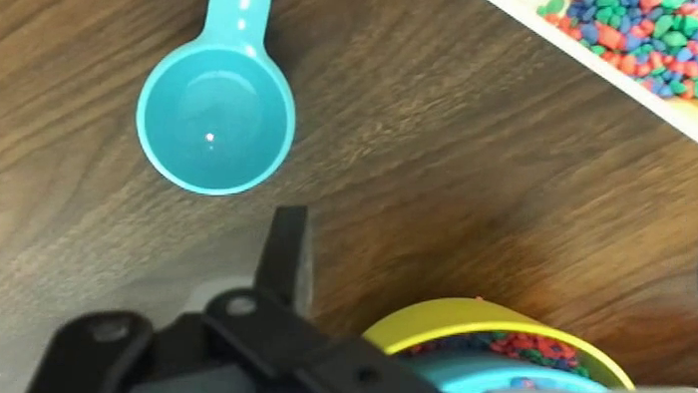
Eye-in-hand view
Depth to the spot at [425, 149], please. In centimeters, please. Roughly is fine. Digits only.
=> 35
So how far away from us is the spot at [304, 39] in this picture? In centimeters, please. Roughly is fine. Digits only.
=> 32
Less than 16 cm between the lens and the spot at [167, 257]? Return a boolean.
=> False
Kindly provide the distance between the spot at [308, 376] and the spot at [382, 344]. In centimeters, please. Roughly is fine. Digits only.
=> 26
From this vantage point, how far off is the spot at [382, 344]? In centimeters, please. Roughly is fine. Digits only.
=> 34
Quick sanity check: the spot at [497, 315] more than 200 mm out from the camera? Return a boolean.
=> True
